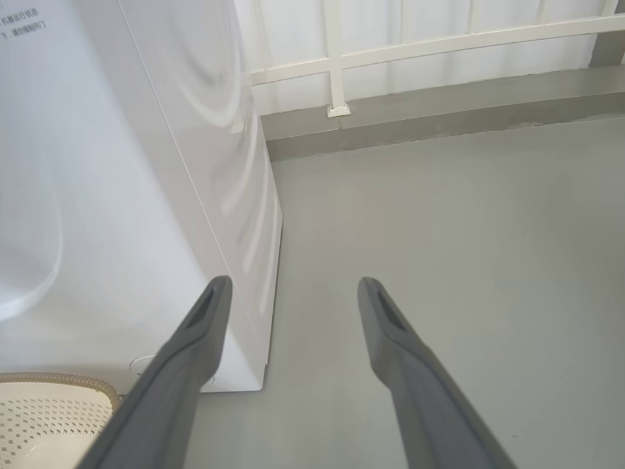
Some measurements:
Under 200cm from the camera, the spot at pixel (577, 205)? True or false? true
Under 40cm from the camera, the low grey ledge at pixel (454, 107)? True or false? false
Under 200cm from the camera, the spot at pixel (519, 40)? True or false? true
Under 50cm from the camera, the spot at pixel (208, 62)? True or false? true
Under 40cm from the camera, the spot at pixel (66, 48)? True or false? true
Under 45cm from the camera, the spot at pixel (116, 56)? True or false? true
